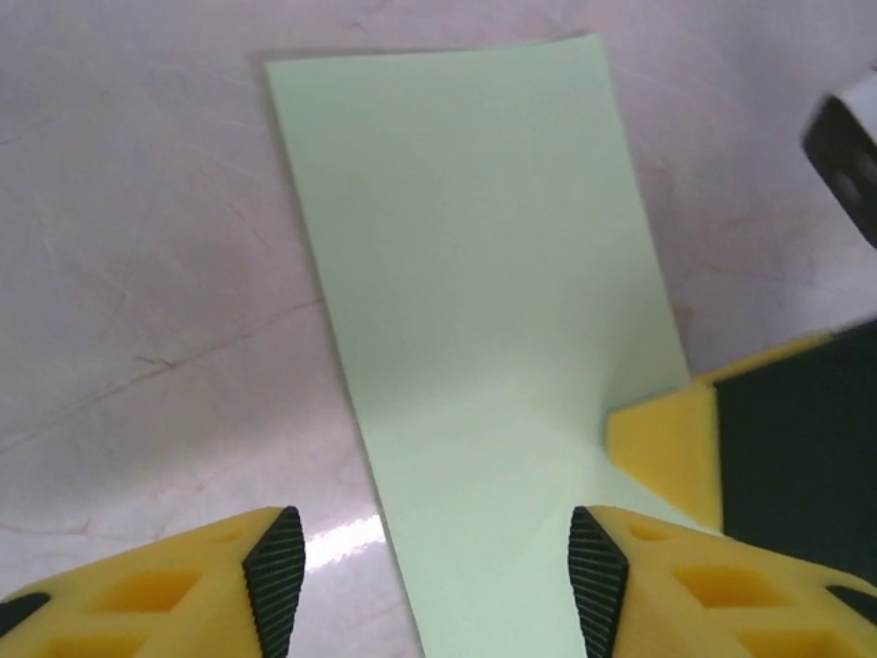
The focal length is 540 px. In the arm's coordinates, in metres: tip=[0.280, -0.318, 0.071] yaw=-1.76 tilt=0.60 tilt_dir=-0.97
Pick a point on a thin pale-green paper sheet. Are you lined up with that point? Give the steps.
Thin pale-green paper sheet: pixel (465, 273)
Where the gripper would land if lowered vertically: (348, 460)
Gap right in the image ~ 0.033 m
Gap up in the image ~ 0.049 m
Image right, in the arm's axes = (cos(yaw), sin(yaw)) = (cos(-1.76), sin(-1.76)) = (-0.188, -0.982)
Image up, in the arm's axes = (-sin(yaw), cos(yaw)) = (0.982, -0.188)
Move = gap right * image right + gap up * image up = 0.033 * (-0.188, -0.982) + 0.049 * (0.982, -0.188) = (0.042, -0.042) m
Target = tip + move = (0.280, -0.318) + (0.042, -0.042) = (0.322, -0.360) m
Length of the move = sqrt(0.042**2 + (-0.042)**2) = 0.059 m
Lined up (within 0.02 m)? 0.059 >= 0.02, so no
